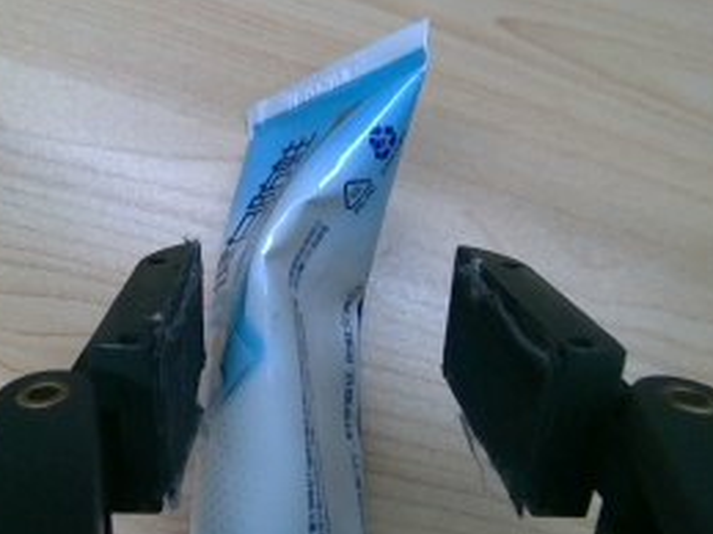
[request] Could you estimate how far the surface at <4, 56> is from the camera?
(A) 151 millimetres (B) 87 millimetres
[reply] A
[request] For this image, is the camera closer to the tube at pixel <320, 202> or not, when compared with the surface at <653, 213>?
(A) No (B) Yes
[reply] B
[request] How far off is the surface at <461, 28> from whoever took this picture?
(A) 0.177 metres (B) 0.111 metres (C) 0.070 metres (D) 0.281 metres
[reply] A
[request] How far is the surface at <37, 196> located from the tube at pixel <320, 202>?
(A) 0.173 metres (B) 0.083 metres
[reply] B
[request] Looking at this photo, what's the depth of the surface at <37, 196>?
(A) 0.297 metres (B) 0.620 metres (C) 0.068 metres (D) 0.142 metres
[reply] D
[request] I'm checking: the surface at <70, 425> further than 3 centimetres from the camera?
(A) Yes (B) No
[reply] A
